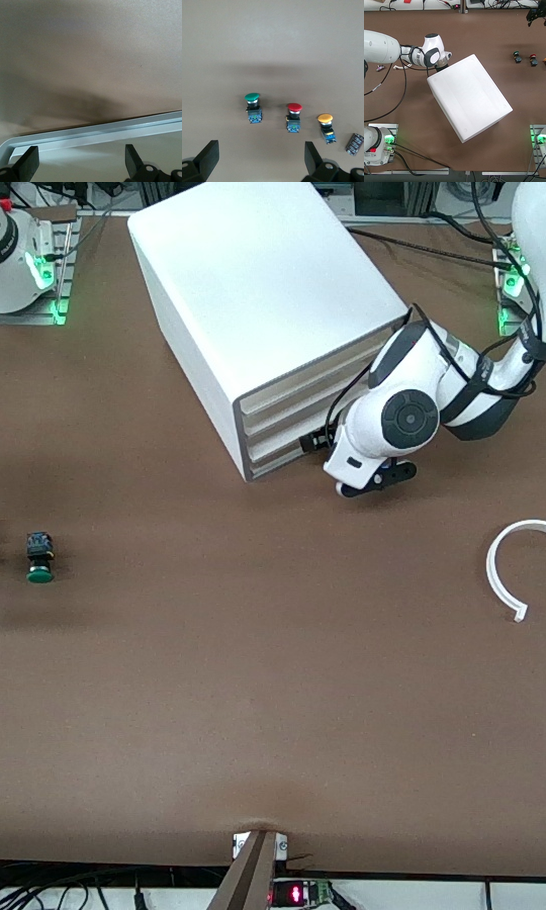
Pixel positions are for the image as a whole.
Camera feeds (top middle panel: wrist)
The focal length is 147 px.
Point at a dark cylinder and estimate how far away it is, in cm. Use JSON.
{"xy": [354, 144], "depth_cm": 42.9}
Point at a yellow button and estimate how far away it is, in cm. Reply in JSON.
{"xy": [326, 127], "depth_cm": 40.7}
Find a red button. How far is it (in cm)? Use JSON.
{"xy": [294, 117], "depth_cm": 40.1}
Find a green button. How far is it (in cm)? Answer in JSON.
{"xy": [253, 108], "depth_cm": 39.6}
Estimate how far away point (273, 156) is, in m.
0.464
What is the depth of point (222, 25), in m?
0.359
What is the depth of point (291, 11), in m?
0.351
